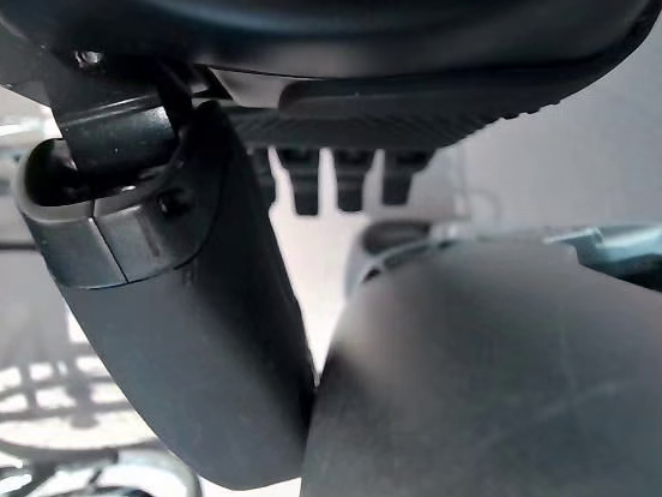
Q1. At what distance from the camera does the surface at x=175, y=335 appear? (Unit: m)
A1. 0.065 metres

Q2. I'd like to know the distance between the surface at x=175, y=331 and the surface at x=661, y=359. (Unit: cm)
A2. 8.7 centimetres

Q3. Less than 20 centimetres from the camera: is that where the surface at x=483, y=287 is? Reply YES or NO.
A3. YES

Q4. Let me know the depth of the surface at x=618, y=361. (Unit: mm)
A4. 123 millimetres

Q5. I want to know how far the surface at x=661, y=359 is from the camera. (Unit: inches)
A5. 2.6 inches

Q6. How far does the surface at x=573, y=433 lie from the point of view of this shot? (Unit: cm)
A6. 10.8 centimetres

